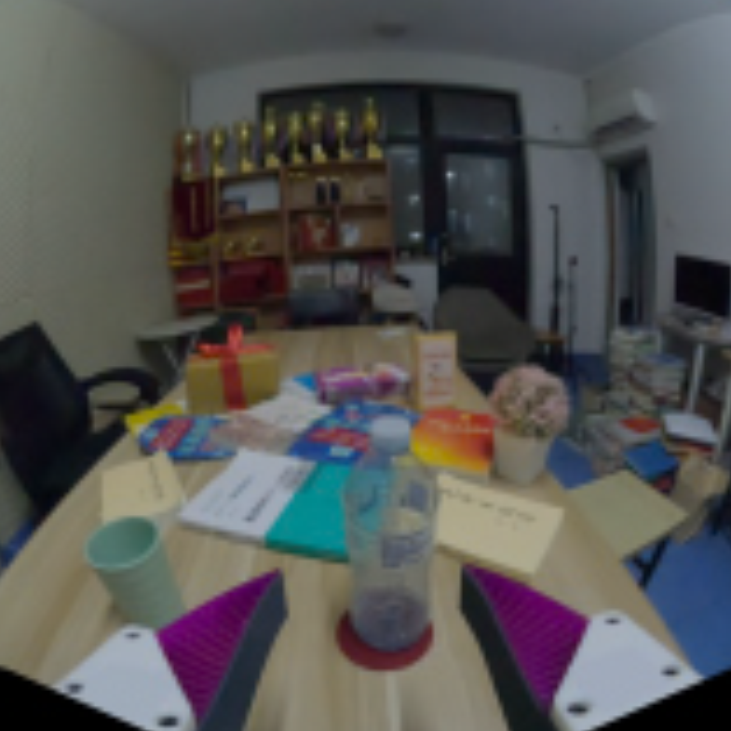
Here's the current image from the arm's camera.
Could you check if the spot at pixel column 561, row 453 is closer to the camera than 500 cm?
yes
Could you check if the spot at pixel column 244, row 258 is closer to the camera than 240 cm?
no
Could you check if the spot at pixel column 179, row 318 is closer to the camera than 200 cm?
no
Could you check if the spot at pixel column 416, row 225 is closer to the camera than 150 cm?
no
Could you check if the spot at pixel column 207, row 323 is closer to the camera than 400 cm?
yes
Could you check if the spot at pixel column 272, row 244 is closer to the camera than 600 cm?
yes
